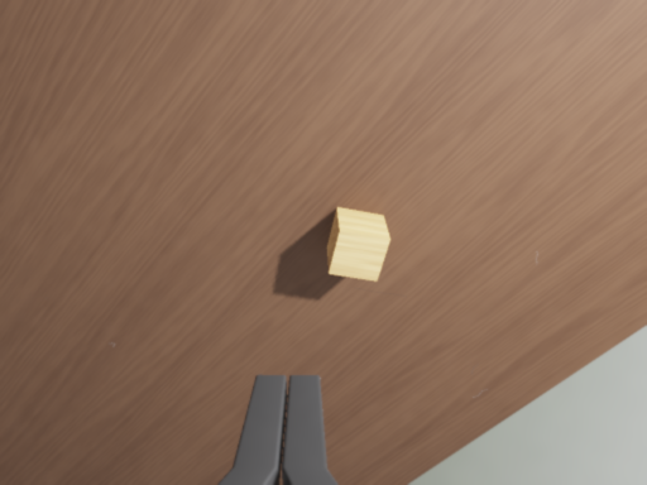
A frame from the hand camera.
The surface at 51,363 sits 32.0 centimetres from the camera.
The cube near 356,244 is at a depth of 25.3 centimetres.
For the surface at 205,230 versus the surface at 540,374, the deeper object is the surface at 540,374.
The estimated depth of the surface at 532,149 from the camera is 25.8 centimetres.
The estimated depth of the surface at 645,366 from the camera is 64.4 centimetres.
